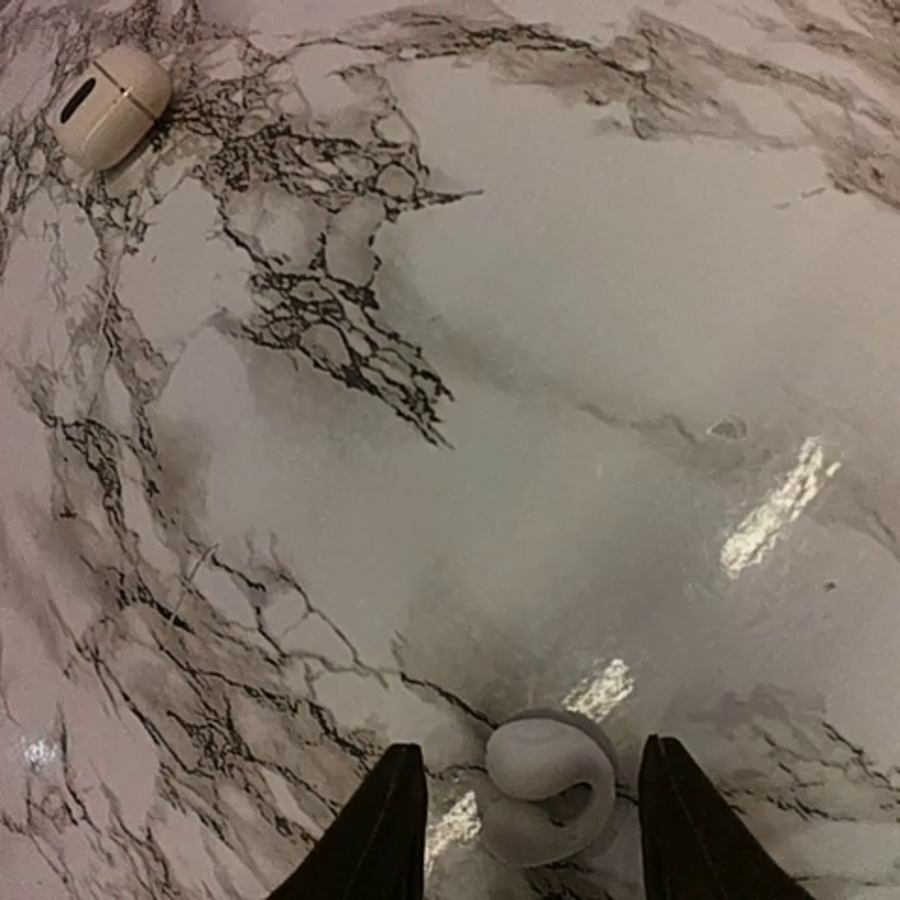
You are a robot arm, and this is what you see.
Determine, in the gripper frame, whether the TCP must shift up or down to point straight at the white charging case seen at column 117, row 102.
up

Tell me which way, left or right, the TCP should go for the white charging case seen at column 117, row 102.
left

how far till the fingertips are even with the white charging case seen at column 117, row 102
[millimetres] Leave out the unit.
133

